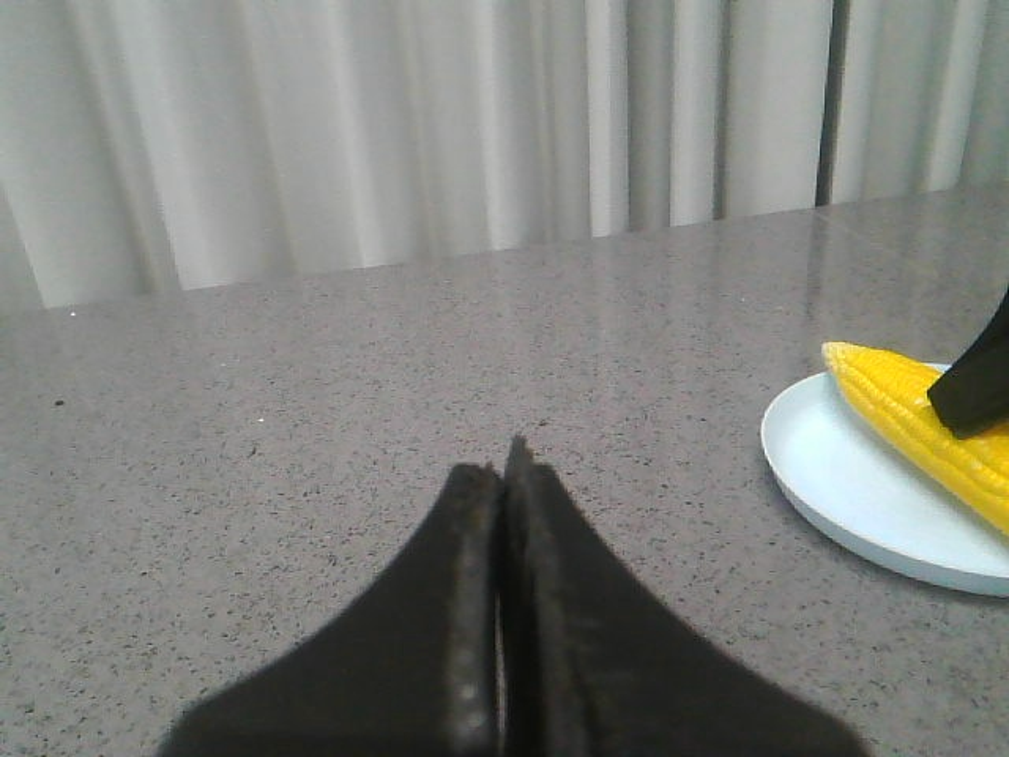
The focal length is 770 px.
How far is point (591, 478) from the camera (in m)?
0.43
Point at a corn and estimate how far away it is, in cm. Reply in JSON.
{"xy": [880, 382], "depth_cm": 41.1}
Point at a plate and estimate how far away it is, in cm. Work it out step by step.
Location: (842, 477)
Edge pixels: (771, 405), (976, 592)
Apparent size = sqrt((976 - 771)**2 + (592 - 405)**2) = 277 px
Actual size ~ 13.9 cm
Distance from the camera = focal length * actual size / apparent size = 770 * 13.9 / 277 = 38.6 cm
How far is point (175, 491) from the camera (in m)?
0.45
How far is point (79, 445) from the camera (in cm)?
51.0
